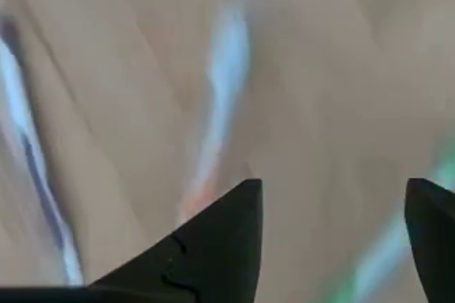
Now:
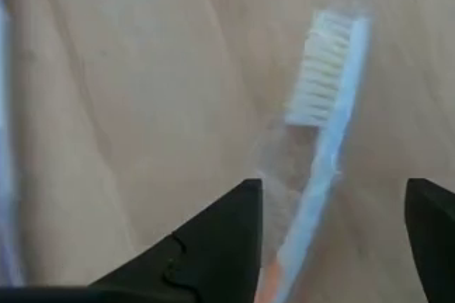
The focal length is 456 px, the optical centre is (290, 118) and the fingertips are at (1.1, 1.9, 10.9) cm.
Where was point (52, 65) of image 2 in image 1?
[56, 94]
